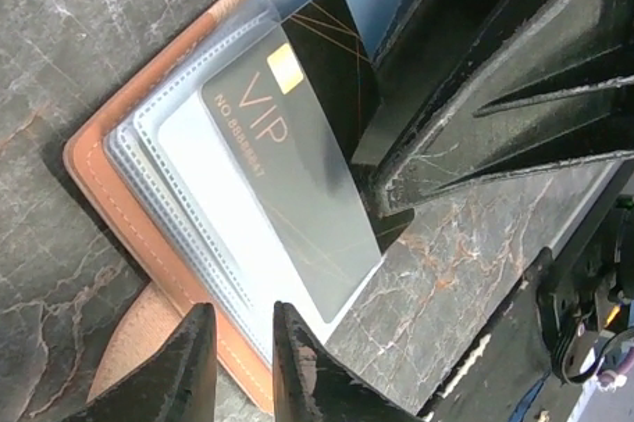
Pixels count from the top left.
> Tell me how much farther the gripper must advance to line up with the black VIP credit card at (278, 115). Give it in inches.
1.9 inches.
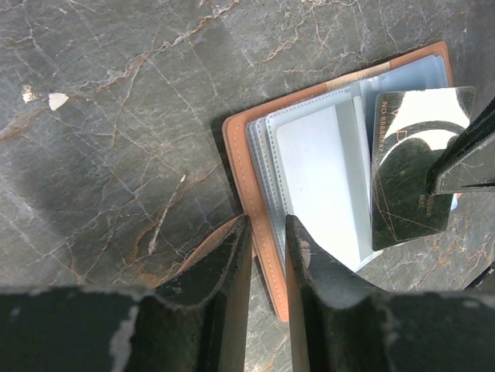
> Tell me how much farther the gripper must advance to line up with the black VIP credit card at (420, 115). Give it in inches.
2.1 inches.
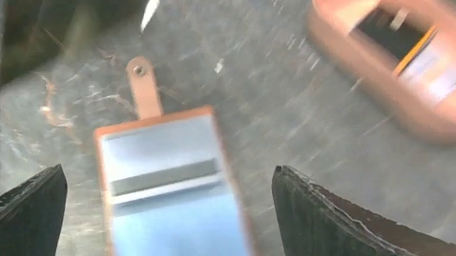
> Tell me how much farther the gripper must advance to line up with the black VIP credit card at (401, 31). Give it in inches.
9.7 inches.
